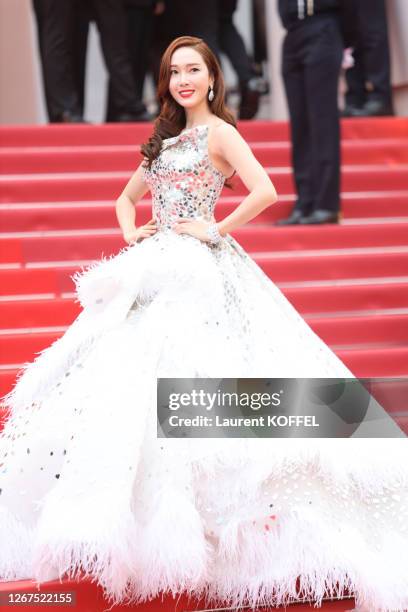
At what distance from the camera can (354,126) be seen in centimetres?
1268

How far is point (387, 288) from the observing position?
30.7 feet

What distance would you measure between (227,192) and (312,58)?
1130mm

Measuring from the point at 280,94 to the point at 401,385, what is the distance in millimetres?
9147

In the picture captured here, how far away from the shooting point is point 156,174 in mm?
6457

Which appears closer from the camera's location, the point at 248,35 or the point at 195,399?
the point at 195,399

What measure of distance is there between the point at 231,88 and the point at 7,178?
10.9 metres

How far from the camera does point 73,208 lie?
10.5 meters

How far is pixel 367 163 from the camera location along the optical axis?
12.2m

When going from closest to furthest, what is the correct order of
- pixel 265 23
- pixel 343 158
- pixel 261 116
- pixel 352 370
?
pixel 352 370
pixel 343 158
pixel 265 23
pixel 261 116

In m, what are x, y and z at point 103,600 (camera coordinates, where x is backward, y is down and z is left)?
(-5.48, 0.78, 0.27)

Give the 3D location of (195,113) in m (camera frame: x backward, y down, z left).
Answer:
(-6.48, -0.61, 0.03)

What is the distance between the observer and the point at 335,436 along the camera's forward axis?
5.66 metres

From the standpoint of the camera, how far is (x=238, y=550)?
533cm

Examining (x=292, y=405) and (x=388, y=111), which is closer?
(x=292, y=405)

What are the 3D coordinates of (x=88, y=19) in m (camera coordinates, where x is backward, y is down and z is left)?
(-13.20, -1.84, 0.74)

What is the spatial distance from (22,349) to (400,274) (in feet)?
7.45

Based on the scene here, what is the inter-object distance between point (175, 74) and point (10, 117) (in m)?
11.3

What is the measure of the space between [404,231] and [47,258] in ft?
6.38

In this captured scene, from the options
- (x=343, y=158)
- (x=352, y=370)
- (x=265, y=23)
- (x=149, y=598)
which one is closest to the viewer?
(x=149, y=598)

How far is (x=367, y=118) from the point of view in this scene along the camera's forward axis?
12945 mm

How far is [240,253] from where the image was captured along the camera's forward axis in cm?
641

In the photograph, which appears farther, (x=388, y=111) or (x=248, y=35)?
(x=248, y=35)
